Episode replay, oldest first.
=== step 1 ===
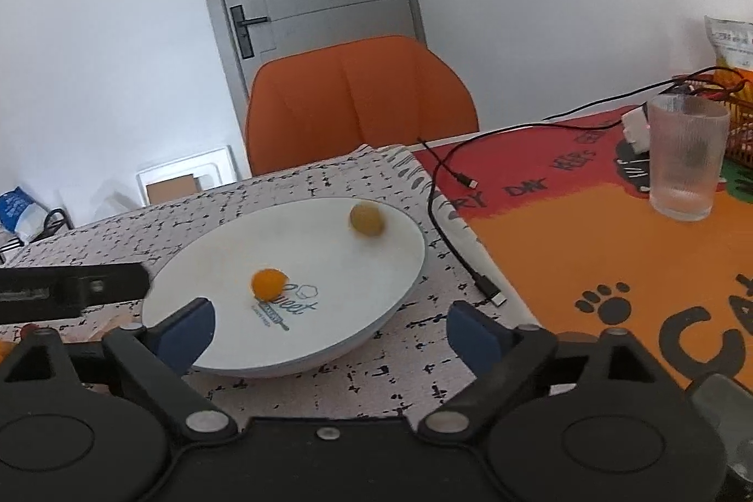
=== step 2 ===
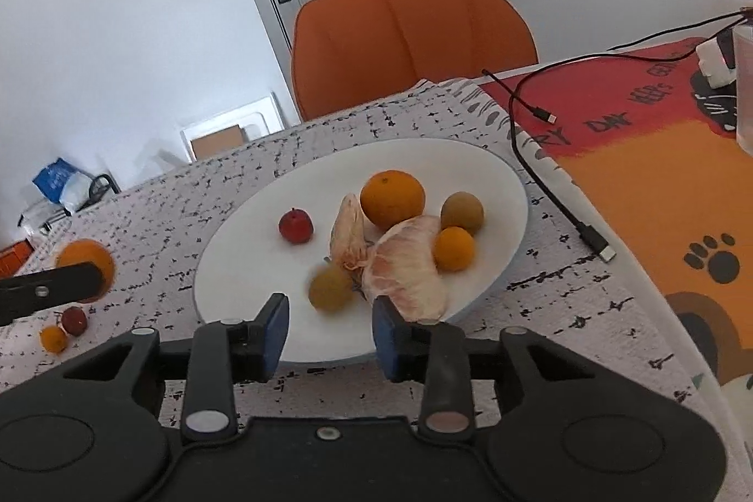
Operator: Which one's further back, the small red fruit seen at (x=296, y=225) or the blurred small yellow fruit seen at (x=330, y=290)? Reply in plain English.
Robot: Seen from the camera, of the small red fruit seen at (x=296, y=225) and the blurred small yellow fruit seen at (x=330, y=290) the further one is the small red fruit.
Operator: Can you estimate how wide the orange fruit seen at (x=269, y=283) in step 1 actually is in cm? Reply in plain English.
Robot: To grasp the orange fruit seen at (x=269, y=283) in step 1, the gripper must open about 2.6 cm.
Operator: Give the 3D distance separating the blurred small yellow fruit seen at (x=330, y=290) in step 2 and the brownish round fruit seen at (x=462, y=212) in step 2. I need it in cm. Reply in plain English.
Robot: The distance of the blurred small yellow fruit seen at (x=330, y=290) in step 2 from the brownish round fruit seen at (x=462, y=212) in step 2 is about 8.8 cm.
